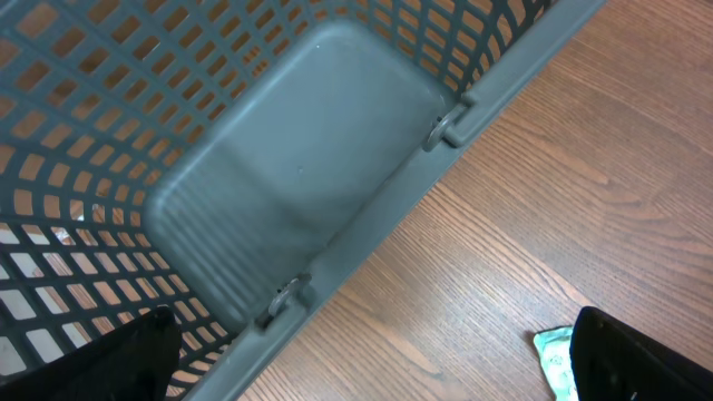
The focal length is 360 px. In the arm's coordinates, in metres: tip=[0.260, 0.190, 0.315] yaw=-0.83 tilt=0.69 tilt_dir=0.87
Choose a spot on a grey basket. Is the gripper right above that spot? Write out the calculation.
Grey basket: at (234, 133)
Going straight down, the gripper lands at: (387, 297)
Error right in the picture ≈ -0.186 m
Error up in the picture ≈ 0.196 m
Picture right, in the arm's axes = (cos(yaw), sin(yaw)) = (cos(-0.83), sin(-0.83)) = (0.675, -0.738)
Picture up, in the arm's axes = (-sin(yaw), cos(yaw)) = (0.738, 0.675)
Move = error right × picture right + error up × picture up = -0.186 × (0.675, -0.738) + 0.196 × (0.738, 0.675) = (0.019, 0.270) m
Target = tip + move = (0.260, 0.190) + (0.019, 0.270) = (0.279, 0.460) m
Length of the move = √(0.019² + 0.270²) = 0.271 m
Lined up (within 0.02 m)? 0.271 ≥ 0.02, so no
